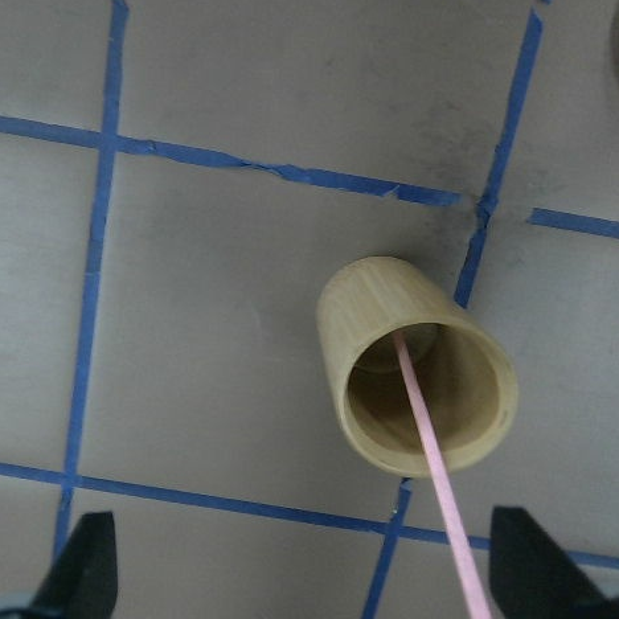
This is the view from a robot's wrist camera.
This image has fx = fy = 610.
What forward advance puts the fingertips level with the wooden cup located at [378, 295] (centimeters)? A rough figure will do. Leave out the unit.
15
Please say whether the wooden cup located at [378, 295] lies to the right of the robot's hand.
yes
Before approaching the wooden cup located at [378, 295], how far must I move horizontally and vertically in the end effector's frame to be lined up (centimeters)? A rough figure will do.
5 right and 5 up
